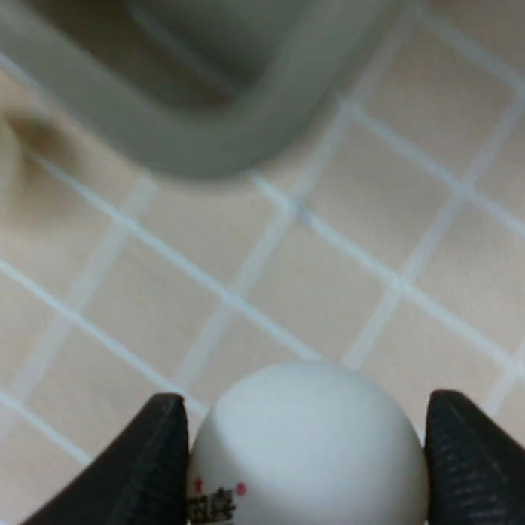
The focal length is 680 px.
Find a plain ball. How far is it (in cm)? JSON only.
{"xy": [306, 452], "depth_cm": 9.6}
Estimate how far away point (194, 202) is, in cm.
25.1
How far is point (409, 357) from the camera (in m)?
0.246
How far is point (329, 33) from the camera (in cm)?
15.3
